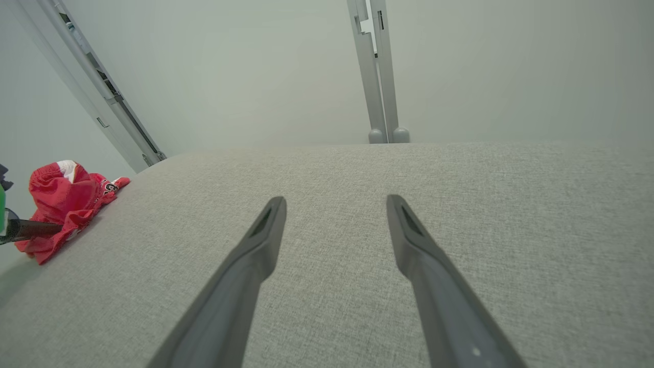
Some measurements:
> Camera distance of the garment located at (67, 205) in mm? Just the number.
375
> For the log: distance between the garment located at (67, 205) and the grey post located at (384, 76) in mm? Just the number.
650
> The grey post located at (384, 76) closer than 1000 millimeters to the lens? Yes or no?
yes
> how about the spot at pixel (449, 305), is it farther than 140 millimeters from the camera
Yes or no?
no
